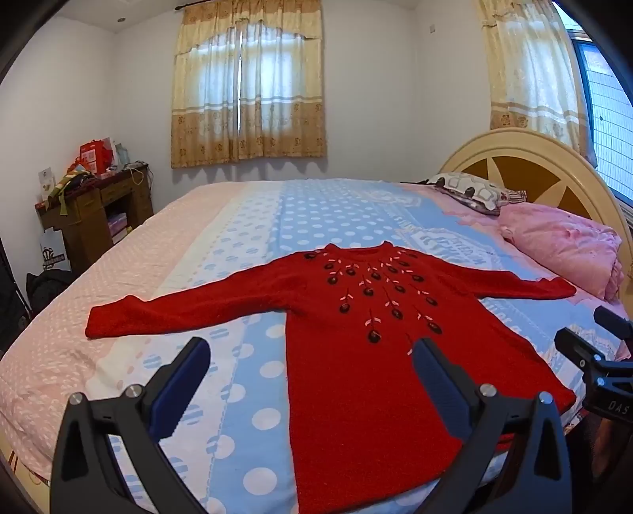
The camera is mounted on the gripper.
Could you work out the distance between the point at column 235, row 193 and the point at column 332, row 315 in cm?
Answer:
about 94.8 centimetres
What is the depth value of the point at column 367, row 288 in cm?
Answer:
about 43.3 centimetres
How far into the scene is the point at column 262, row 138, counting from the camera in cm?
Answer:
about 191.7 centimetres
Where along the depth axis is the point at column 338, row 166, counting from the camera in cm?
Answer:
about 214.2 centimetres
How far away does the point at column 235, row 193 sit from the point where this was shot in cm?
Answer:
about 110.2 centimetres
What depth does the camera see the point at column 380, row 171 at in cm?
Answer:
about 217.1 centimetres
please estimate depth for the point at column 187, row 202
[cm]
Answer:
about 102.1 centimetres
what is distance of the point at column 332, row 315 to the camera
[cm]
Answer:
about 36.1 centimetres
